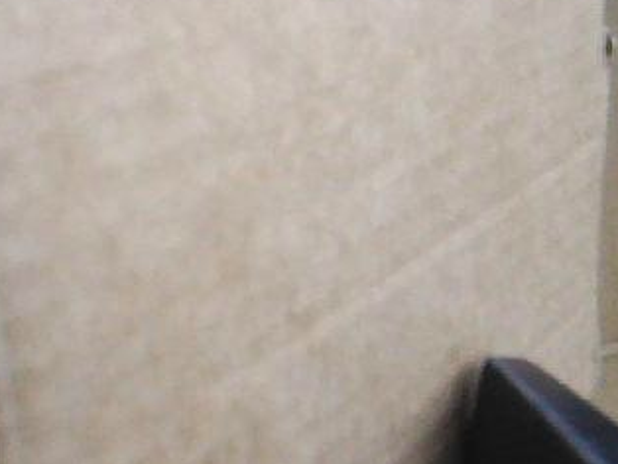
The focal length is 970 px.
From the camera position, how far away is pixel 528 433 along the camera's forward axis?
107 millimetres

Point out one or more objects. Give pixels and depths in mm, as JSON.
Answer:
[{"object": "broad brown panel", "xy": [237, 144], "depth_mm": 93}]

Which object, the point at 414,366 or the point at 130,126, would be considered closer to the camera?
the point at 130,126

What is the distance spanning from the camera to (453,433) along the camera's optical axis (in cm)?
13.1

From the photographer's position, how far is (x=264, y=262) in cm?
9.9

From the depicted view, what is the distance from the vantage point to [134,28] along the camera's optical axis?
8.2cm

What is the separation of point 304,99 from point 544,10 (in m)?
0.049

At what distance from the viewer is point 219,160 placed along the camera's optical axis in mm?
92

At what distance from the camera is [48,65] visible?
77 mm

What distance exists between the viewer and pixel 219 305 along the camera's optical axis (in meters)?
0.095

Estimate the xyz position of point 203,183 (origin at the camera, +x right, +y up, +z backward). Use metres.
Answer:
(-0.010, 0.005, -0.091)

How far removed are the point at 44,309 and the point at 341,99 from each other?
0.040 metres

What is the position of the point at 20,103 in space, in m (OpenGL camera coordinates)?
(-0.023, 0.010, -0.075)

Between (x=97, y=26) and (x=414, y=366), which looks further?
(x=414, y=366)

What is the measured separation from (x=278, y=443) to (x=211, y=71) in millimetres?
41

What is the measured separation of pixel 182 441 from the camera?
0.311 ft

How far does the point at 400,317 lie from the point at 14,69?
0.195 feet
